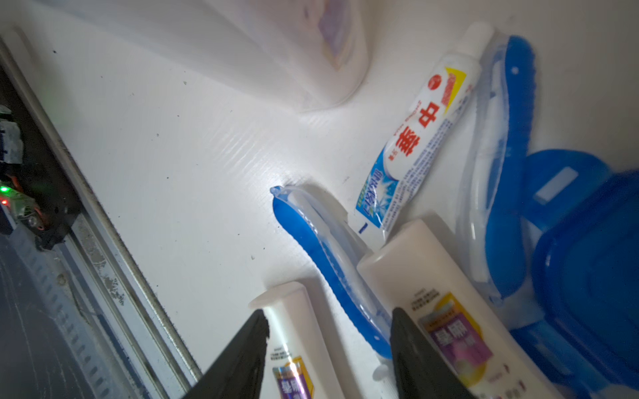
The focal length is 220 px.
Please tell me the depth of the spot at pixel (298,372) as seen from the camera. In centimeters, please. Answer in JSON.
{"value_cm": 12.3}
Please tell me the depth of the spot at pixel (276,121) as seen from the camera. In centimeters, please. Answer in JSON.
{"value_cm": 13.9}
Please tell me the depth of the wrapped toothbrush at (321,242) as seen from the camera. In centimeters, please. Answer in JSON.
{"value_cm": 12.4}
